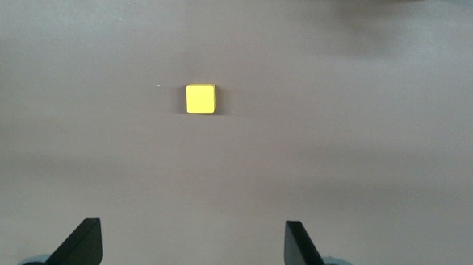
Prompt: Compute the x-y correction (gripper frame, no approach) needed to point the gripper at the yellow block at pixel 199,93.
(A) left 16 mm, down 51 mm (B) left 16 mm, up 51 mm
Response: (B)

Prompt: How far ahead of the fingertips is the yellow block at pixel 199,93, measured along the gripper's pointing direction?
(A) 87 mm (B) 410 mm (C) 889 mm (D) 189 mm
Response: (B)

